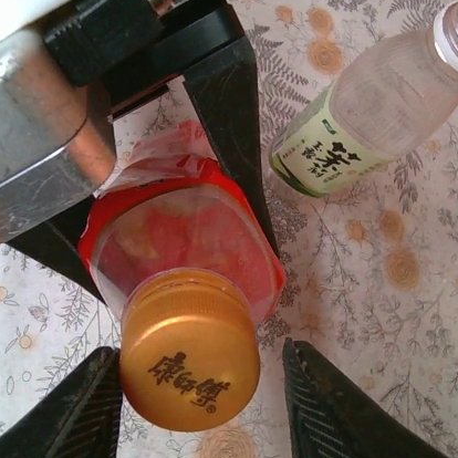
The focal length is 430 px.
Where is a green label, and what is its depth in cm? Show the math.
Location: (318, 157)
Endpoints: (297, 118), (349, 182)
Size in the image = √((349 − 297)² + (182 − 118)²) = 82 px
True size ≈ 5.7 cm
Depth = focal length × true size ÷ size in the image = 430 × 5.7 ÷ 82 = 29.9 cm
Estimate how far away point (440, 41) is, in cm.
19.8
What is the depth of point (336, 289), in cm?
36.3
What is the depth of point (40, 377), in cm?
28.7
